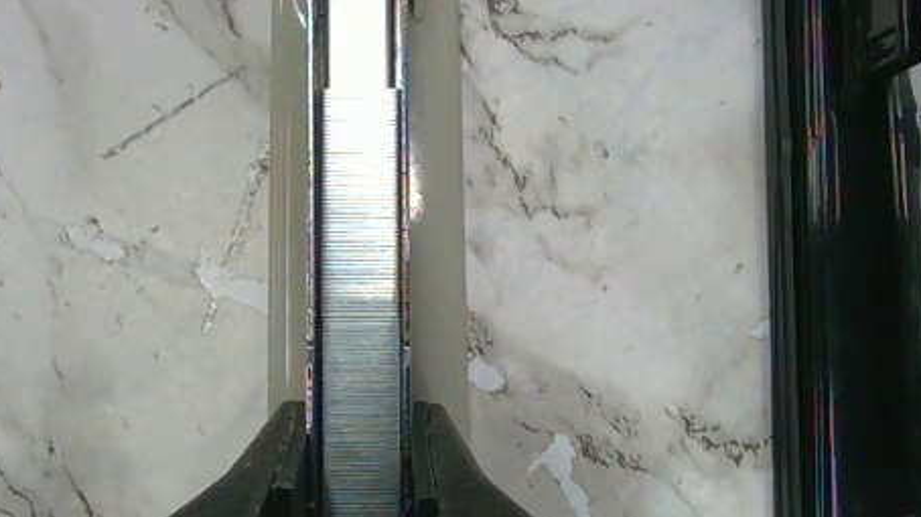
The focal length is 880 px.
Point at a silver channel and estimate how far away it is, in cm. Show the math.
Location: (362, 219)
Opposite edges: (317, 193), (402, 193)
Size in the image = 402 - 317 = 85 px
True size ≈ 1.3 cm
Depth = focal length · true size / size in the image = 880 · 1.3 / 85 = 13.5 cm
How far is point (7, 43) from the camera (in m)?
0.170
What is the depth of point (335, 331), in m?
0.138
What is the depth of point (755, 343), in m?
0.158
